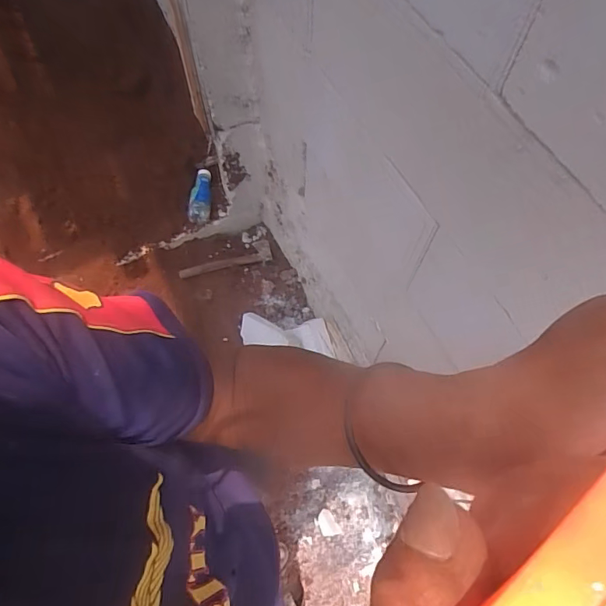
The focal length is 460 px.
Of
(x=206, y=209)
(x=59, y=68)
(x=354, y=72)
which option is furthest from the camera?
(x=59, y=68)

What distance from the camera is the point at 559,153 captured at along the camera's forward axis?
1.220 feet

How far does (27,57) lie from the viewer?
1389 mm

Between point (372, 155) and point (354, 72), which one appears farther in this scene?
point (372, 155)

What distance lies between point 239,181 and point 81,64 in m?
0.741

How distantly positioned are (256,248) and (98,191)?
48.8 centimetres

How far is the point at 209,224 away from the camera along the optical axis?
1357mm

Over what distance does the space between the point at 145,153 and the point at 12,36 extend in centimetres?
51.5

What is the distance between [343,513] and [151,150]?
1.248m

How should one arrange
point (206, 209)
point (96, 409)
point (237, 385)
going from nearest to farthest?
point (96, 409) < point (237, 385) < point (206, 209)

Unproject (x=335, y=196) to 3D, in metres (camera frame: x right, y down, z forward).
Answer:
(0.072, -0.238, 1.028)

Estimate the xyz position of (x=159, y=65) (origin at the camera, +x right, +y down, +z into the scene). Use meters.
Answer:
(-0.472, -0.781, 1.510)

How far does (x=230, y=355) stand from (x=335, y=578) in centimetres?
126.4

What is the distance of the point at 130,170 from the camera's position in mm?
1346

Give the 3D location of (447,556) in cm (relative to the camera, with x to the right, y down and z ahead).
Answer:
(3.1, 5.5, 9.9)

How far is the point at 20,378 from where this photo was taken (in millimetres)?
206

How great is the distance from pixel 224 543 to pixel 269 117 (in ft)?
2.963

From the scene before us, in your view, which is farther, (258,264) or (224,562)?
(258,264)

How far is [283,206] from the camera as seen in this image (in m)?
1.236

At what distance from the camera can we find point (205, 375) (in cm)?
30.0

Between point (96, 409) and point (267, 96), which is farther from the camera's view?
point (267, 96)

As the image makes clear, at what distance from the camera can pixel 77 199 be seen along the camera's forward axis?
4.427 feet

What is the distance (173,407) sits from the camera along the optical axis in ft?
0.915
